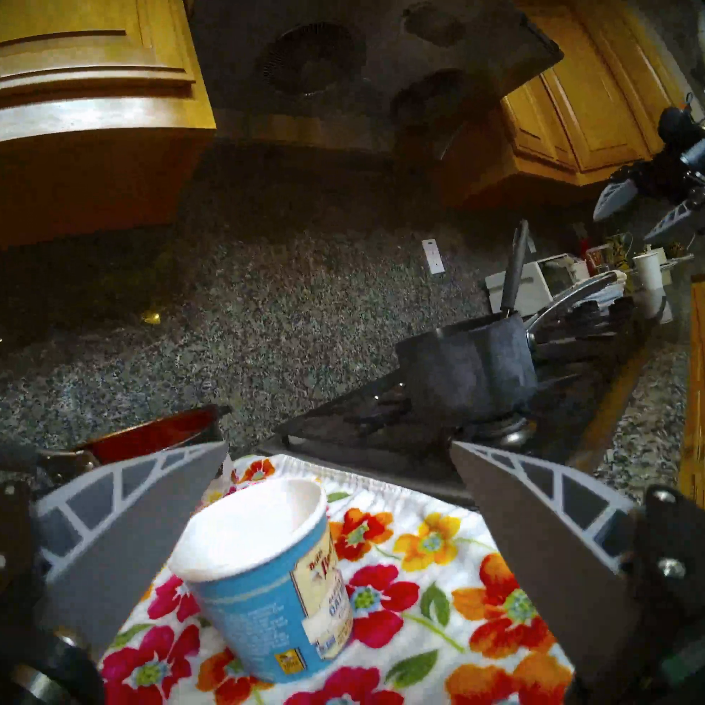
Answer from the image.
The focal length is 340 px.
1. Tell me how long the cup at (272, 581) is, end to end.
110 millimeters end to end.
2. Please tell me the depth of the cup at (272, 581) as seen from the camera.
It's 143 millimeters away.
